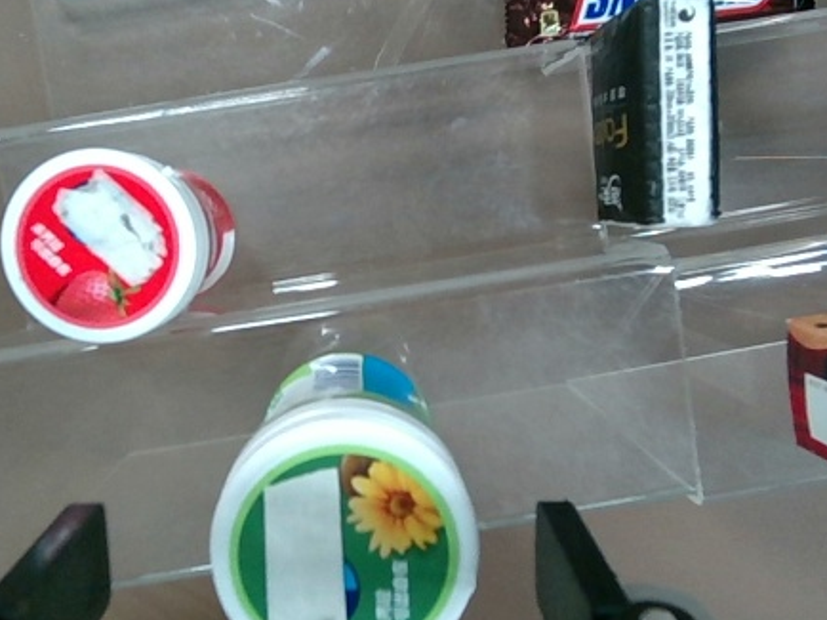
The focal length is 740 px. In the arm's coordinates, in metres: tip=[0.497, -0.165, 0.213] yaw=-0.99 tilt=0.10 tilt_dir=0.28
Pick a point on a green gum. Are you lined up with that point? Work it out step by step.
Green gum: pixel (345, 544)
Spot straight below the gripper: (324, 511)
Offset right in the image ≈ 0.005 m
Offset up in the image ≈ -0.002 m
Image right, in the arm's axes = (cos(yaw), sin(yaw)) = (cos(-0.99), sin(-0.99)) = (0.549, -0.836)
Image up, in the arm's axes = (-sin(yaw), cos(yaw)) = (0.836, 0.549)
Move = offset right · image right + offset up · image up = 0.005 · (0.549, -0.836) + (-0.002) · (0.836, 0.549) = (0.001, -0.005) m
Target = tip + move = (0.497, -0.165) + (0.001, -0.005) = (0.498, -0.170) m
Length of the move = √(0.001² + (-0.005)²) = 0.005 m
Lined up (within 0.02 m)? 0.005 < 0.02, so yes
